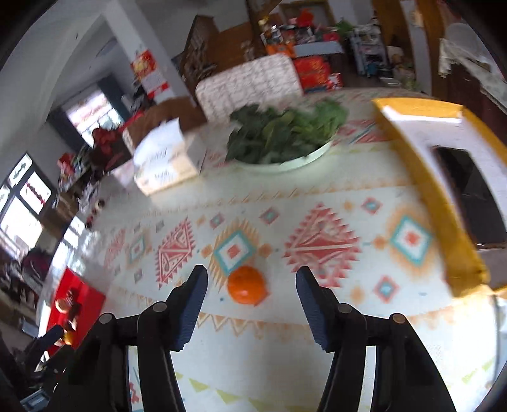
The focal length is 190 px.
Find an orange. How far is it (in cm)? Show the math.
Location: (245, 284)
Opposite edges: (231, 297), (262, 276)
Size in the image = sqrt((262 - 231)^2 + (297 - 276)^2) = 37 px
Actual size: about 3.1 cm
Distance from the camera = focal length * actual size / size in the image = 190 * 3.1 / 37 = 15.9 cm
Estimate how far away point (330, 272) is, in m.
0.15
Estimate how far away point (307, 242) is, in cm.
18.2
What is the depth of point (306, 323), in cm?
13.6
